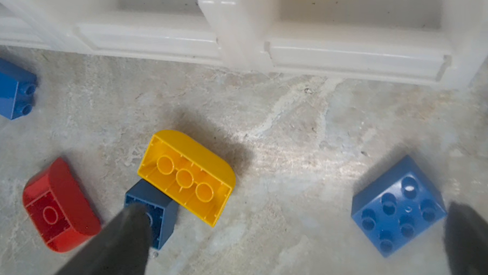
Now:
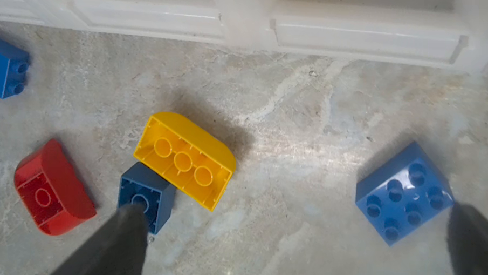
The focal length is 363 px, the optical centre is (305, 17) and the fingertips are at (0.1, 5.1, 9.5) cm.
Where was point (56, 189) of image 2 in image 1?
[63, 207]
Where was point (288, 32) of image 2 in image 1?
[282, 53]
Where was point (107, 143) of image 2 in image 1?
[111, 161]
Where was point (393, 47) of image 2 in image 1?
[382, 67]
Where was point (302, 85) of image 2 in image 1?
[298, 102]
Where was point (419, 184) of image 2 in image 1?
[412, 197]
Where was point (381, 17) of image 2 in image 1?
[370, 38]
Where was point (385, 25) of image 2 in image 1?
[374, 46]
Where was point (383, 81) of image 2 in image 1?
[376, 97]
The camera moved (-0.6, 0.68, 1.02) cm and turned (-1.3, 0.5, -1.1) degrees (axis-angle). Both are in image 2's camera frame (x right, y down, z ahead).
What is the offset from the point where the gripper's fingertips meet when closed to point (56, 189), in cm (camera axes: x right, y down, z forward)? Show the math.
In image 1: (63, 207)
Lens distortion: small
With the camera's turn undone = (63, 207) rotated by (1.3, -0.5, 1.1) degrees = (58, 193)
Disparity in y = 193 - 189 = 4 px, too small to triangulate
Estimated depth ≈ 25.9 cm
Right of the camera ≈ -17.8 cm
Down from the camera ≈ 11.4 cm
From the fingertips = (right, down, depth) - fingertips = (-17.8, 11.4, 25.9) - (0.1, 5.1, 9.5) = (-17.9, 6.3, 16.4) cm
Between the fingers? no
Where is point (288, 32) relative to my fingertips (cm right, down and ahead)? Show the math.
In image 1: (282, 53)
Lens distortion: small
With the camera's turn undone = (282, 53) rotated by (1.3, -0.5, 1.1) degrees = (278, 44)
Disparity in y = 44 - 32 = 12 px
Pixels from centre = 44 - 17 = 27 px
Depth = (focal length * move down - pixels from centre * move ahead) / disparity = (363 * 0.68 - 27 * 1.02) / 12 = (246.84 - 27.54) / 12 = 219.3 / 12 = 18.3 cm
Right of the camera = (x - centre x) * depth / focal length = (288 - 305) * 18.3 / 363 = -0.9 cm
Down from the camera = (y - centre y) * depth / focal length = (32 - 17) * 18.3 / 363 = 0.8 cm
From the fingertips = (right, down, depth) - fingertips = (-0.9, 0.8, 18.3) - (0.1, 5.1, 9.5) = (-1.0, -4.3, 8.8) cm
Between the fingers? no
